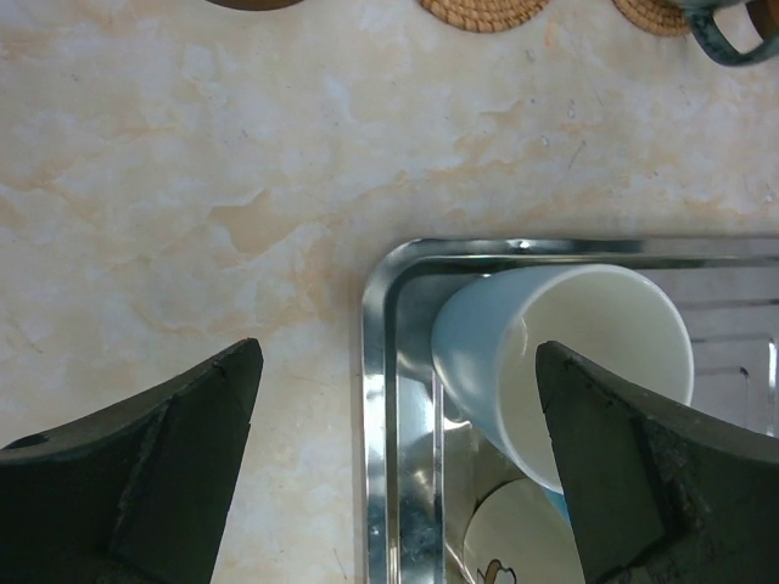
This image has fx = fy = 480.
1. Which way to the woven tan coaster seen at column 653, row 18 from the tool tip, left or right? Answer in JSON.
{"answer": "right"}
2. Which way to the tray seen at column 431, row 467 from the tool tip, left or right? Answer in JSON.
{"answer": "right"}
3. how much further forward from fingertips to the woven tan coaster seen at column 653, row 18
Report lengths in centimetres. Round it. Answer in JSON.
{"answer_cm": 22}
